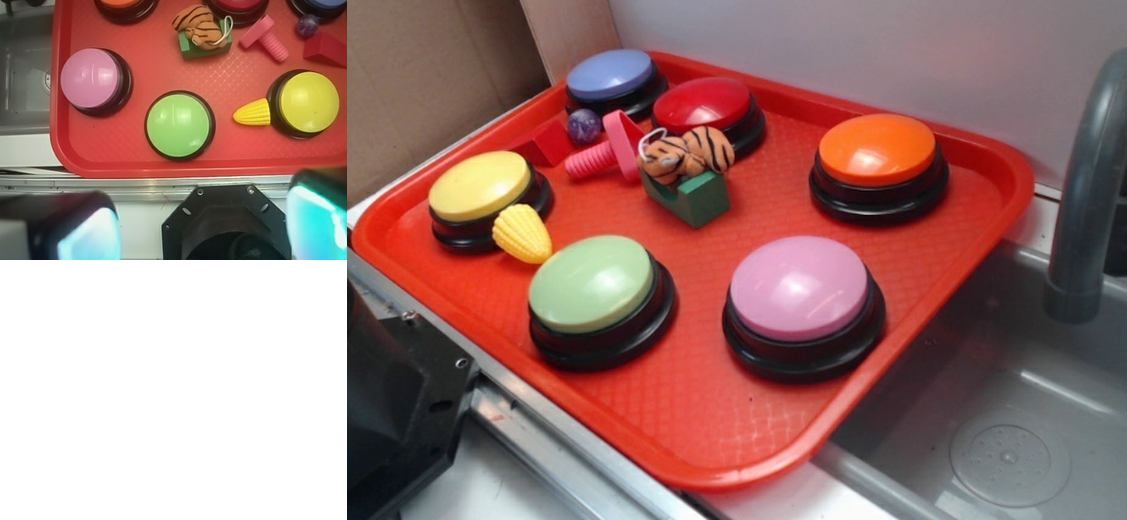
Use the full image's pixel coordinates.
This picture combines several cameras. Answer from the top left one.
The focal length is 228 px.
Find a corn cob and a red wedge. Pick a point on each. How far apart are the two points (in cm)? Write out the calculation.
Corn cob: pixel (253, 113), depth ≈ 26.8 cm
Red wedge: pixel (327, 50), depth ≈ 28.1 cm
Gap across the image ≈ 12.7 cm
Depth gap = 28.1 − 26.8 = 1.3 cm
Total distance = √(gap across the image² + depth gap²) = √(12.7² + 1.3²) = 12.8 cm
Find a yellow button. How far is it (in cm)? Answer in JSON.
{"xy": [308, 101], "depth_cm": 25.7}
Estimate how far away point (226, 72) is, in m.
0.293
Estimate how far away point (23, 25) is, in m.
0.293
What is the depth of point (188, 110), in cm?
25.8
